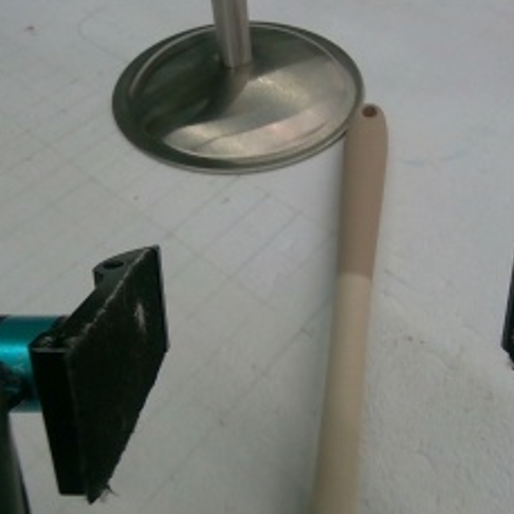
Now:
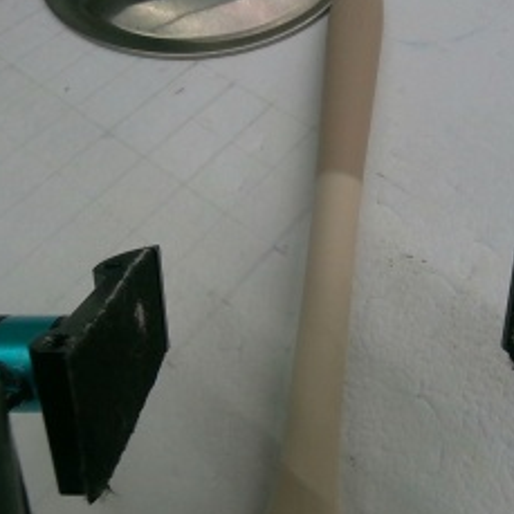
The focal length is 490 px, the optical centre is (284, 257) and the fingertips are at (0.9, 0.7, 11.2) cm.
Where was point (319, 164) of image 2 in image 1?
[339, 261]
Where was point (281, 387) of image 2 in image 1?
[310, 442]
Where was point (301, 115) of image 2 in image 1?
[323, 222]
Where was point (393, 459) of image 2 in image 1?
[399, 502]
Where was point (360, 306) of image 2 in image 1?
[371, 378]
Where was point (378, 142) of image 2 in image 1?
[385, 244]
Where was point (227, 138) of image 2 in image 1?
[264, 239]
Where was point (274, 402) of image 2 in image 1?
[305, 455]
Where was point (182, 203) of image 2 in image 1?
[229, 293]
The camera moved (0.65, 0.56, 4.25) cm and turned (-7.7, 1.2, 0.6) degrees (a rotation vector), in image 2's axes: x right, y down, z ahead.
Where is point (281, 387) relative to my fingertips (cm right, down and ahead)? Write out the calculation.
In image 1: (310, 442)
Lens distortion: small
Without the rotation = (310, 442) rotated by (7.7, -1.2, -0.6) degrees = (300, 370)
Shift in x = 300 - 281 = 19 px
Pixels from centre = 300 - 284 = 16 px
Depth = (focal length * move right - pixels from centre * move ahead) / shift = (490 * 0.65 - 16 * 4.25) / 19 = (318.5 - 68) / 19 = 250.5 / 19 = 13.2 cm
Right of the camera = (x - centre x) * depth / focal length = (281 - 284) * 13.2 / 490 = -0.1 cm
Down from the camera = (y - centre y) * depth / focal length = (387 - 257) * 13.2 / 490 = 3.5 cm
From the fingertips = (right, down, depth) - fingertips = (-0.1, 3.5, 13.2) - (0.9, 0.7, 11.2) = (-1.0, 2.8, 2.0) cm
Between the fingers? no
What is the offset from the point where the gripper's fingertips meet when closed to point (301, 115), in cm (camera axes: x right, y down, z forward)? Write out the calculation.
In image 1: (323, 222)
Lens distortion: small
Without the rotation = (323, 222) rotated by (7.7, -1.2, -0.6) degrees = (313, 154)
Shift in y = 154 - 115 = 39 px
Pixels from centre = 154 - 257 = -103 px
Depth = (focal length * move down - pixels from centre * move ahead) / shift = (490 * 0.56 - (-103) * 4.25) / 39 = (274.4 - (-437.75)) / 39 = 712.15 / 39 = 18.3 cm
Right of the camera = (x - centre x) * depth / focal length = (301 - 284) * 18.3 / 490 = 0.6 cm
Down from the camera = (y - centre y) * depth / focal length = (115 - 257) * 18.3 / 490 = -5.3 cm
From the fingertips = (right, down, depth) - fingertips = (0.6, -5.3, 18.3) - (0.9, 0.7, 11.2) = (-0.3, -6.0, 7.1) cm
Between the fingers? no
